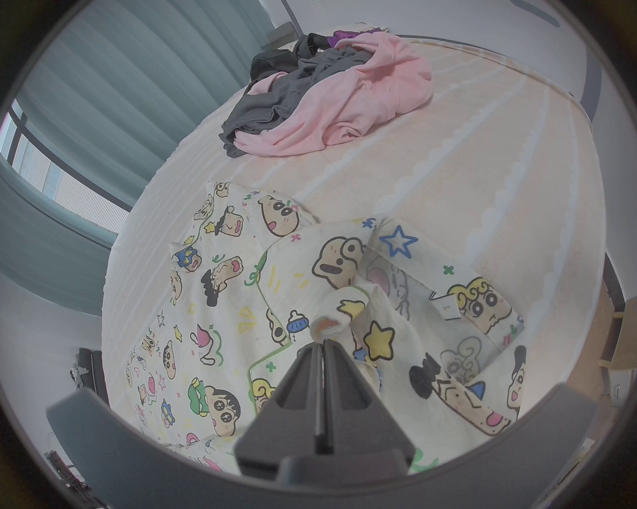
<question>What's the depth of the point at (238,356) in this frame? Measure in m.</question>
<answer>0.13 m</answer>
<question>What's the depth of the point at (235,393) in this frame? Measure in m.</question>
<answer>0.12 m</answer>
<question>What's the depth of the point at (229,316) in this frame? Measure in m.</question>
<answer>0.15 m</answer>
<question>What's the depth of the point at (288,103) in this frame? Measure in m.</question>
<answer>0.21 m</answer>
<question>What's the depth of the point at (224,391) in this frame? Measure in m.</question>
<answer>0.12 m</answer>
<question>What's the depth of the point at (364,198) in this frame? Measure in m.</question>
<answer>0.15 m</answer>
